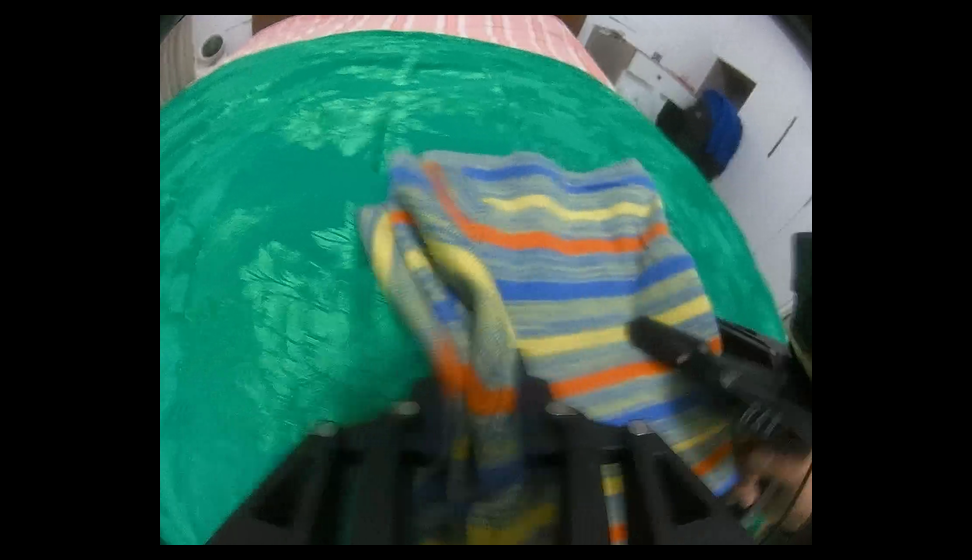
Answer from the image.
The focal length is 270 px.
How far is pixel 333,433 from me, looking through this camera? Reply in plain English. The camera is separated from pixel 333,433 by 6.4 cm.
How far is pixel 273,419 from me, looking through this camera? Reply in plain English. From the lens, pixel 273,419 is about 7.0 cm away.
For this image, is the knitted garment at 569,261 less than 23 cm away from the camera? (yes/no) Yes
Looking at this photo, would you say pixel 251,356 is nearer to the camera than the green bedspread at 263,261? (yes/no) Yes
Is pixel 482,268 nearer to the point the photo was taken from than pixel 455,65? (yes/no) Yes
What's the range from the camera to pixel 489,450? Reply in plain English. From where the picture was taken, pixel 489,450 is about 8.3 cm away.
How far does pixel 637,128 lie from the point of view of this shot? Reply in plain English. The depth of pixel 637,128 is 40.1 cm.
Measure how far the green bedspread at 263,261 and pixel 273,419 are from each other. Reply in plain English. The estimated distance from pixel 273,419 to the green bedspread at 263,261 is 7.6 cm.
